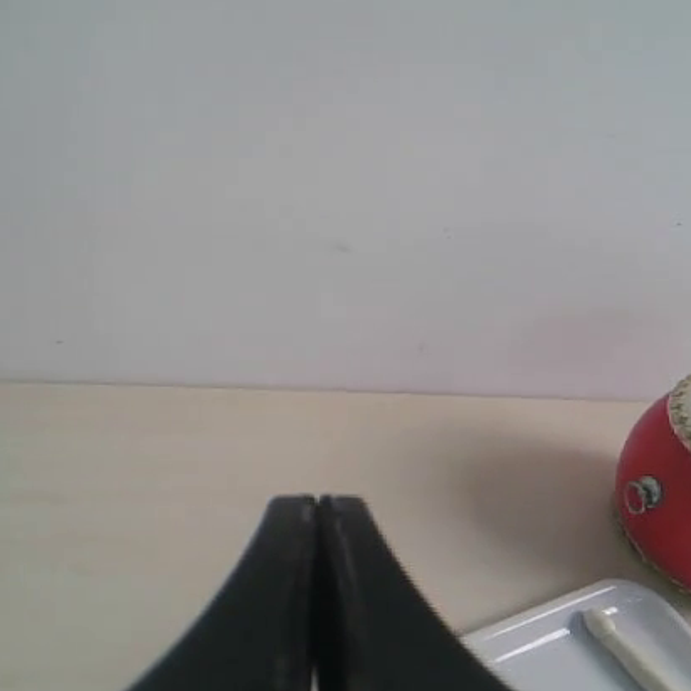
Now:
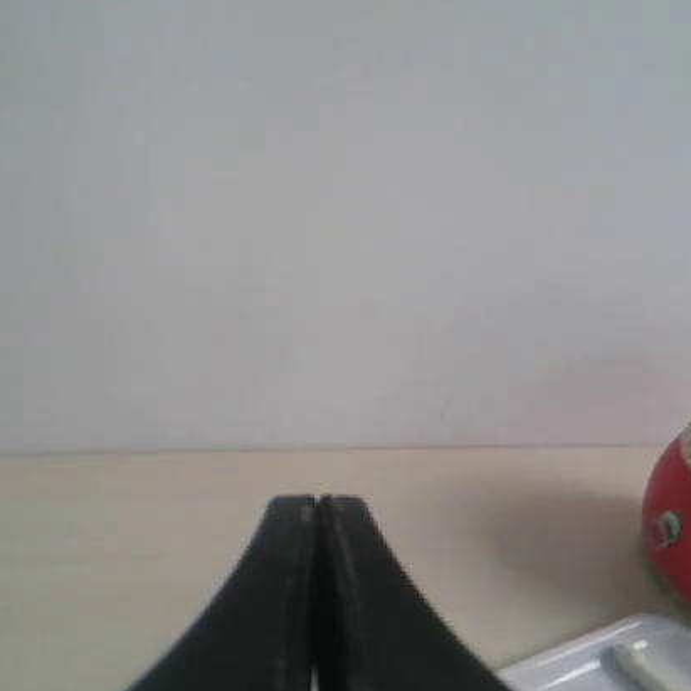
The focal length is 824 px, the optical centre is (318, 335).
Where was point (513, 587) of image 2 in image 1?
[484, 545]
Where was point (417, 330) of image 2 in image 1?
[401, 270]
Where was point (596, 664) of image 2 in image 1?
[566, 631]
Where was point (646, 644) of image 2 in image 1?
[617, 611]
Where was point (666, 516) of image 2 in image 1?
[646, 482]
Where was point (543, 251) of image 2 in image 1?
[543, 194]
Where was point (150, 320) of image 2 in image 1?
[111, 242]
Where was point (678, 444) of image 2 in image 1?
[664, 408]
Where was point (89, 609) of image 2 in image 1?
[35, 555]
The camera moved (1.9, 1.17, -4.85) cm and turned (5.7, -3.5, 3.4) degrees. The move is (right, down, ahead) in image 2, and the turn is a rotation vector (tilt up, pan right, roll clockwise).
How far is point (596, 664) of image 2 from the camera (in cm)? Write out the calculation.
Same point in image 1: (566, 631)
Lens distortion: small
Without the rotation = (566, 631) rotated by (-5.7, 3.5, -3.4) degrees = (655, 717)
Parallax in x = 655 - 596 = 59 px
Pixels from centre = 655 - 318 = 337 px
Depth = (focal length * move right - pixels from centre * move ahead) / parallax = (824 * 1.9 - 337 * (-4.85)) / 59 = (1565.6 - (-1634.45)) / 59 = 3200.05 / 59 = 54.2 cm
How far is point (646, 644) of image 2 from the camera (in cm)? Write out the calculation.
Same point in image 1: (617, 611)
Lens distortion: small
Without the rotation = (617, 611) rotated by (-5.7, 3.5, -3.4) degrees = (708, 693)
Parallax in x = 708 - 646 = 62 px
Pixels from centre = 708 - 318 = 390 px
Depth = (focal length * move right - pixels from centre * move ahead) / parallax = (824 * 1.9 - 390 * (-4.85)) / 62 = (1565.6 - (-1891.5)) / 62 = 3457.1 / 62 = 55.8 cm
